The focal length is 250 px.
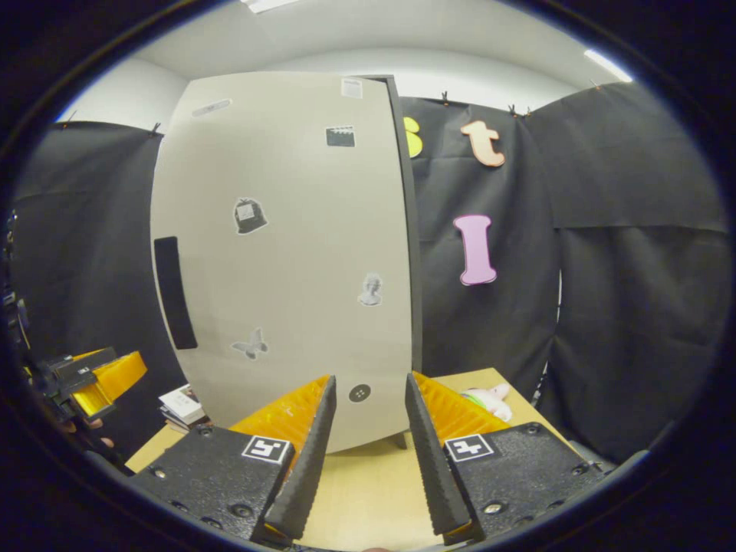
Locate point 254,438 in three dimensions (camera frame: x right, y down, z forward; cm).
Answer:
(-4.2, 6.9, 6.5)

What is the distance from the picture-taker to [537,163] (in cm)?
83.6

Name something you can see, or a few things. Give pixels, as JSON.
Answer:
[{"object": "table", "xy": [363, 491]}]

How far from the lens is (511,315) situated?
91.8cm

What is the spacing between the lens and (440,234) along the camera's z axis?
2.958 feet

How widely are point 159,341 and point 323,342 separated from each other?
2.968ft

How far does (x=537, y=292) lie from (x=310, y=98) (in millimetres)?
1114

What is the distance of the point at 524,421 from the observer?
1.542 feet

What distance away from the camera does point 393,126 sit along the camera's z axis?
0.35 m

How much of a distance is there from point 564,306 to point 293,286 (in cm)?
115.7

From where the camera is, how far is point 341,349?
355 millimetres

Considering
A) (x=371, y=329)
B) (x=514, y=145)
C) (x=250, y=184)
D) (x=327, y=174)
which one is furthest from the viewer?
(x=514, y=145)

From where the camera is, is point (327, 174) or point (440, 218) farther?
point (440, 218)

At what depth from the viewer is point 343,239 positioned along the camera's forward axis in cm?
33.7

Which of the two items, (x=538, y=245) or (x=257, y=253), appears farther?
(x=538, y=245)

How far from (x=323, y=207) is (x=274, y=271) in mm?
116

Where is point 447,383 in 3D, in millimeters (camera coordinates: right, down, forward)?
(285, 433, 764)

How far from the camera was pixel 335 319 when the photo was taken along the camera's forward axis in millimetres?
346
